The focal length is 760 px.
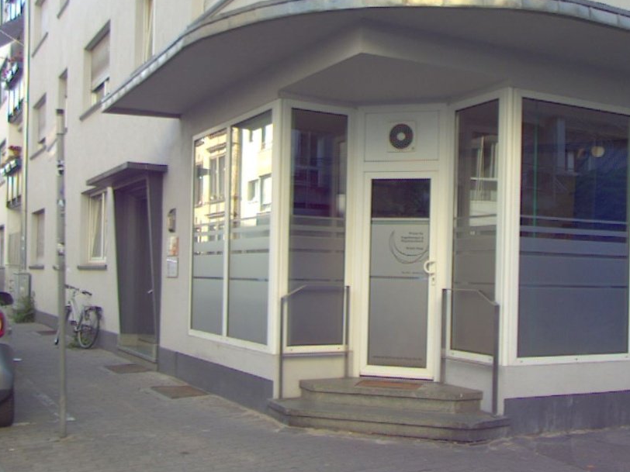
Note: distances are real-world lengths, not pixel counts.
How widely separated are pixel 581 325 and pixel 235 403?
11.6 ft

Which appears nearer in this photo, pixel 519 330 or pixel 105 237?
pixel 519 330

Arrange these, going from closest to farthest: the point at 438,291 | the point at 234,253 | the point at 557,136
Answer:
the point at 438,291 → the point at 234,253 → the point at 557,136

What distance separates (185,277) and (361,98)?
324cm

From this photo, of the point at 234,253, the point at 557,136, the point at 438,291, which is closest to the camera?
the point at 438,291

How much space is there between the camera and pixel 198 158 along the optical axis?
9.61 metres

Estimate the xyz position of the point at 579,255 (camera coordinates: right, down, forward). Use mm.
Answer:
(2559, 188, 7422)

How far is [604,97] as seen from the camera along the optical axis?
747 cm

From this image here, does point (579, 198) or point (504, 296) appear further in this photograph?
point (579, 198)

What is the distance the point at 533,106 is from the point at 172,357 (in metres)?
5.27

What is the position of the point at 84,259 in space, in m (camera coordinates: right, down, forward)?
(-4.65, 0.46, 15.32)

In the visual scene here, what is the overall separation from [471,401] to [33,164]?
16103mm

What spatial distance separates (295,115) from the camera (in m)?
9.08

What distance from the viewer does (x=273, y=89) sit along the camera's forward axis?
24.7ft

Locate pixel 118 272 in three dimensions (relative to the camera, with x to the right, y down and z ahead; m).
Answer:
(-3.16, 0.57, 12.24)

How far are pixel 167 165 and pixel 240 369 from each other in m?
3.44

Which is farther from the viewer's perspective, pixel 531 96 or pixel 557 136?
pixel 557 136

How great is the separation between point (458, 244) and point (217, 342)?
291 centimetres

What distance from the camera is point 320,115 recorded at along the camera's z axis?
9.00 meters

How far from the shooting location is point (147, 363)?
1063 cm

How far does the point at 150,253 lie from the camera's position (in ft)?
35.0

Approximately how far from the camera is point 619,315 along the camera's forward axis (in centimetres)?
752

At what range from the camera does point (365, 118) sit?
7881 millimetres
